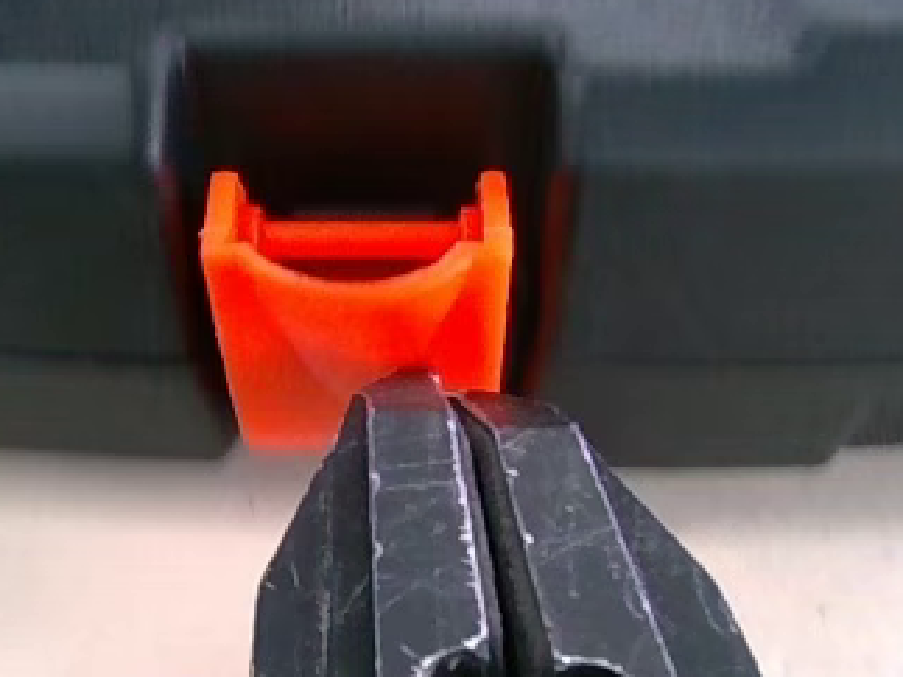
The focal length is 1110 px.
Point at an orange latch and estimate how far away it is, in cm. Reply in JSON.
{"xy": [353, 303], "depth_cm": 9.3}
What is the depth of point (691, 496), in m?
0.137
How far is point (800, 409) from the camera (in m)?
0.118
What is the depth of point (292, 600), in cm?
7.0
